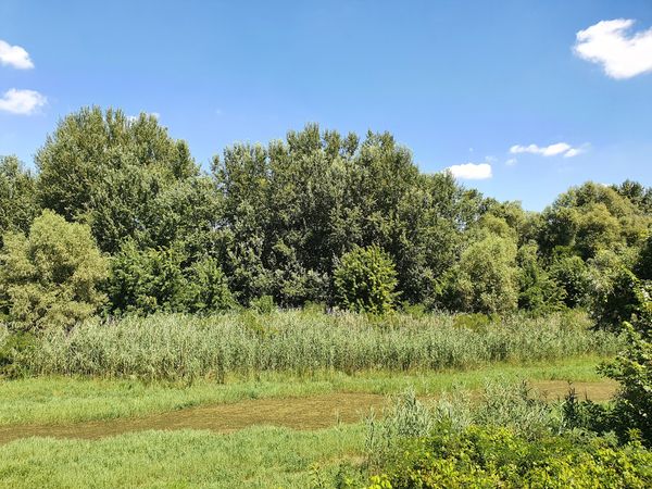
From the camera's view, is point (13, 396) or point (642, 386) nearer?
point (642, 386)

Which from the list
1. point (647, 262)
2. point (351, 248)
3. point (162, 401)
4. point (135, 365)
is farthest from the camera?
point (351, 248)

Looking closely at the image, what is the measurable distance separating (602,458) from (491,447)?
3.23ft

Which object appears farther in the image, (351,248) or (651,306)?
(351,248)

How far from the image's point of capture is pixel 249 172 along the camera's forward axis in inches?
1019

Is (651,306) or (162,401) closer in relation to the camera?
(651,306)

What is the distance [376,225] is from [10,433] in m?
17.9

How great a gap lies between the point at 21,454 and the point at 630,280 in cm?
977

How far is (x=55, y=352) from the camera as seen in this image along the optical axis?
1227 cm

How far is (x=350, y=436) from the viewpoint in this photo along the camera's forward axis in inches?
278

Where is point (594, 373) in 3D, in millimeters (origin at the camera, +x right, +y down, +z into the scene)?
(7553, 3616, 12289)

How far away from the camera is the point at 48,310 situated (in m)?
15.0

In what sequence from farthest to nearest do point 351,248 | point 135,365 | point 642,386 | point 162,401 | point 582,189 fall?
1. point 582,189
2. point 351,248
3. point 135,365
4. point 162,401
5. point 642,386

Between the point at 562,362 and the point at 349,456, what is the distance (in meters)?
10.7

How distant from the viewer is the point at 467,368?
12938 millimetres

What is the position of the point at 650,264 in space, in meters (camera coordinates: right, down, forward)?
(5.35, 0.33, 7.22)

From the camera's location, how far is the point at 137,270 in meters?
18.1

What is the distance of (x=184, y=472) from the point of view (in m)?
5.84

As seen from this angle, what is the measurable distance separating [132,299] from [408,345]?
11.9m

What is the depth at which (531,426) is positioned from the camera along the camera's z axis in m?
5.66

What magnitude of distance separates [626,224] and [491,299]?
80.5 feet

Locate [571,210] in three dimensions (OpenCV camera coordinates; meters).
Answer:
(21.59, -3.02, 38.56)

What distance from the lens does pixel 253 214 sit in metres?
23.8
